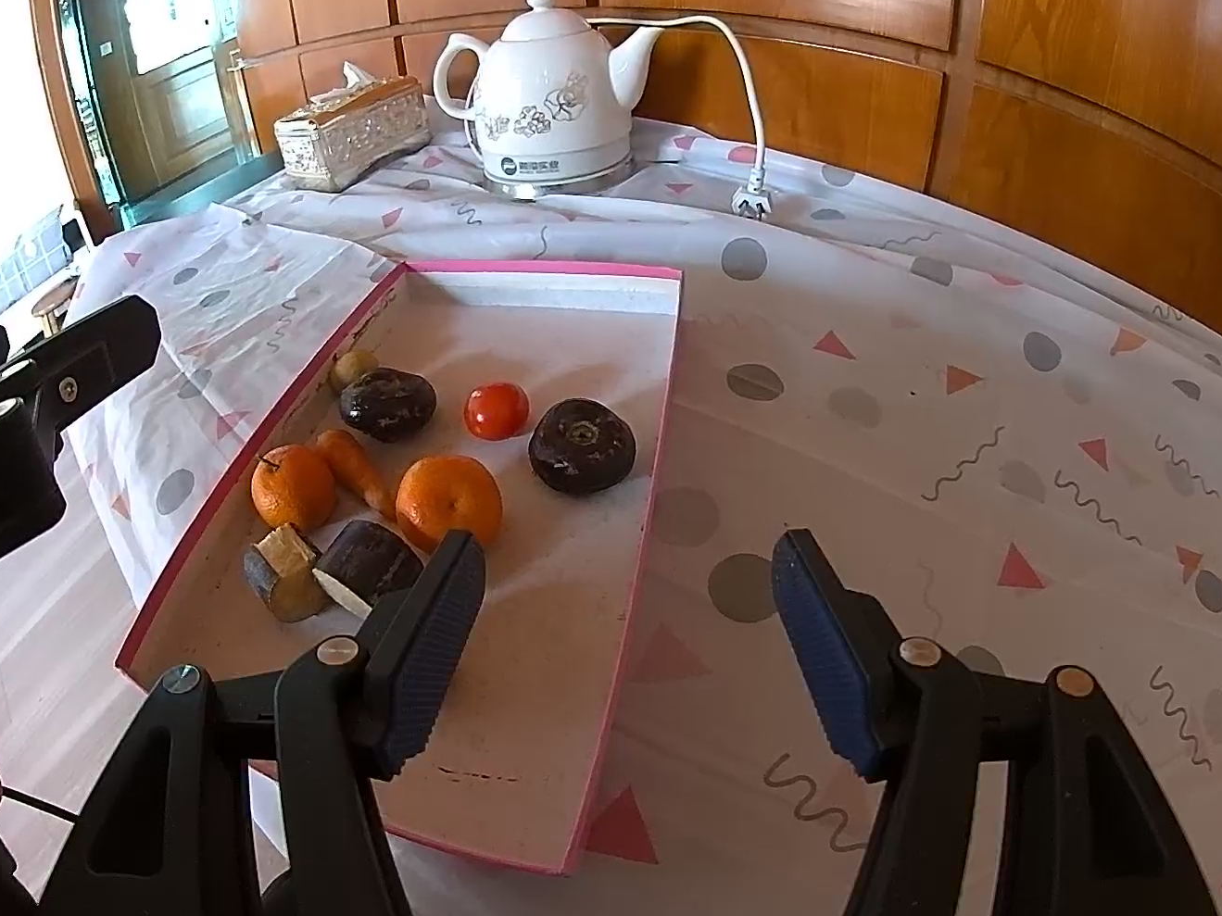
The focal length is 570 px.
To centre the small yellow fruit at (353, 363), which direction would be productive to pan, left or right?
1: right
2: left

2

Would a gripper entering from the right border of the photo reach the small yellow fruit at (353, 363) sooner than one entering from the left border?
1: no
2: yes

1

